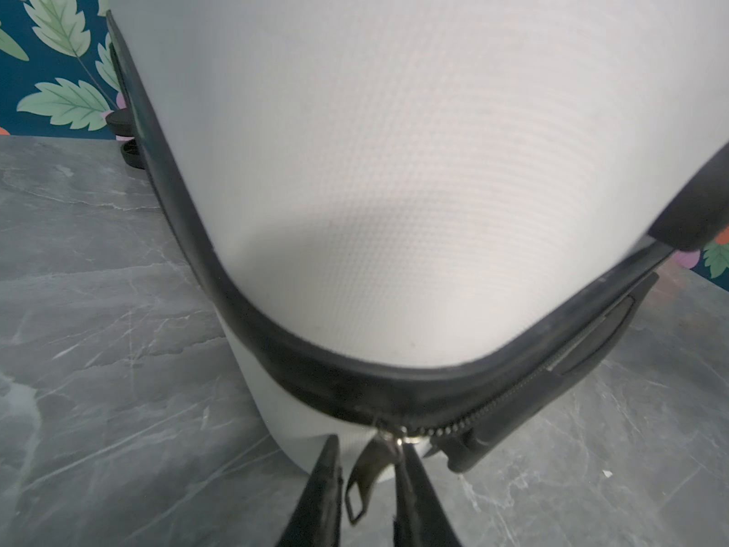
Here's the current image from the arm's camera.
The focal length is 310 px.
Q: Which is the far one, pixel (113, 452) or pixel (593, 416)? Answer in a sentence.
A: I think pixel (593, 416).
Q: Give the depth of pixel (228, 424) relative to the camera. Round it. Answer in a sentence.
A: It's roughly 16 centimeters from the lens.
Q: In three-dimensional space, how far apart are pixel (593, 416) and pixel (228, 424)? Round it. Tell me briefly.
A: Somewhere around 24 centimeters.
